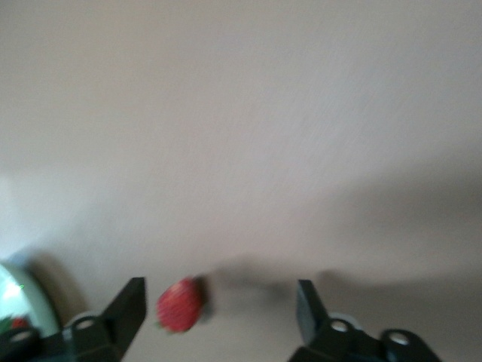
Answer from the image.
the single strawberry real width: 0.034 metres
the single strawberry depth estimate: 0.207 metres
